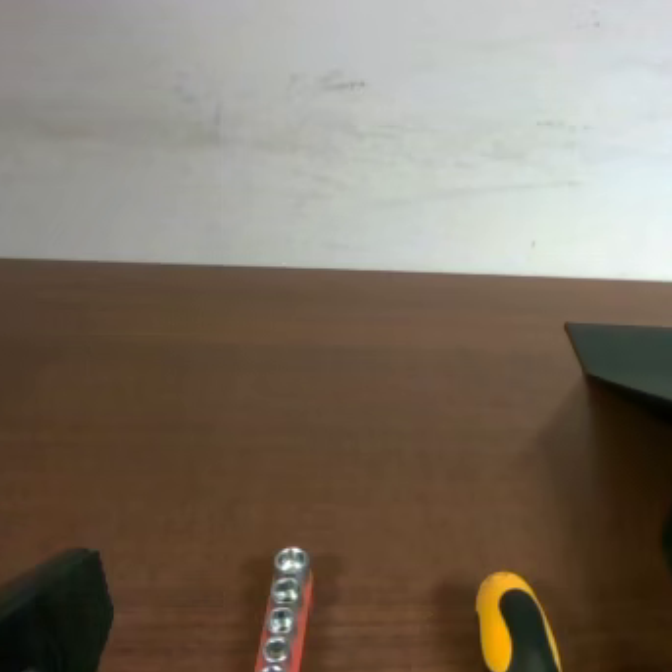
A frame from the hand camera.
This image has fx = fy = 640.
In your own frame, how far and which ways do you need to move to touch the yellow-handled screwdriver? 41 mm to the right, 134 mm down, 101 mm forward
